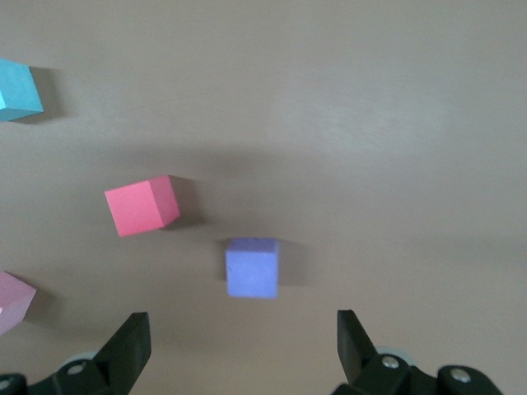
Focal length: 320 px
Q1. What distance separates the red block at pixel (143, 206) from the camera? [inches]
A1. Around 14.8 in.

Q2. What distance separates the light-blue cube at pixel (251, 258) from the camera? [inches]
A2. Around 14.9 in.

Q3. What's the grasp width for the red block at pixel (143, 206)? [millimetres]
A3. Around 80 mm.

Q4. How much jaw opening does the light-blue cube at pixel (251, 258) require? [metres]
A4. Around 0.062 m.

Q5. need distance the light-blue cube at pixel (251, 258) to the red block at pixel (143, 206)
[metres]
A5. Around 0.142 m.

